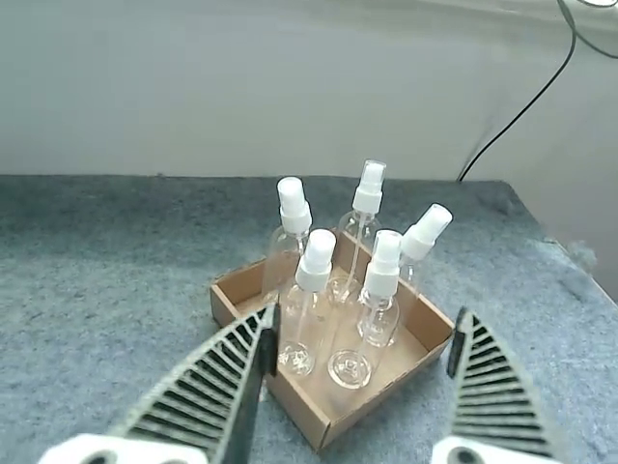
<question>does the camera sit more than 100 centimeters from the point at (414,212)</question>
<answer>nope</answer>
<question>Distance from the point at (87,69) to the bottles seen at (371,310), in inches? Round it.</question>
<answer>About 14 inches apart.</answer>
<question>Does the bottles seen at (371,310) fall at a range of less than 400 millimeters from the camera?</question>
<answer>yep</answer>
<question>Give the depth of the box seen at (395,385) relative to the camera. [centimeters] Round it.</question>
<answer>I'd say 33 centimeters.</answer>
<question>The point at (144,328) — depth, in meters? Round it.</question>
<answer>It's roughly 0.37 meters from the lens.</answer>
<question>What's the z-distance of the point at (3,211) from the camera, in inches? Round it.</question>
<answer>17 inches or so.</answer>
